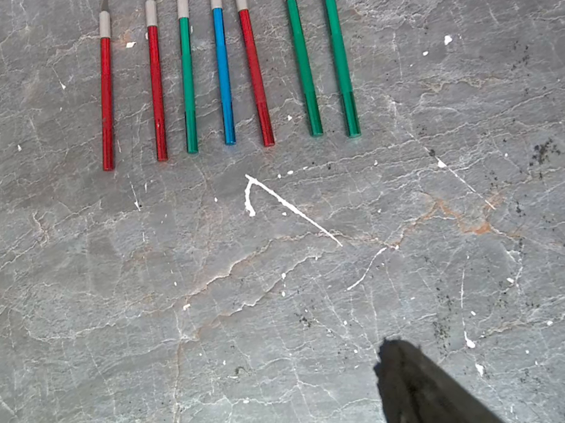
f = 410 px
Query: What's the camera's distance to pixel (273, 156)? Reply in plain English.
Result: Looking through the camera, pixel (273, 156) is about 27 centimeters away.
Query: Estimate depth: pixel (424, 342). Reply in plain English.
Result: The distance between the camera and pixel (424, 342) comes out to 27 centimeters.
Query: What's the depth of pixel (8, 154) in this frame? Reply in plain English.
Result: Along the camera's viewing axis, pixel (8, 154) is 26 centimeters out.
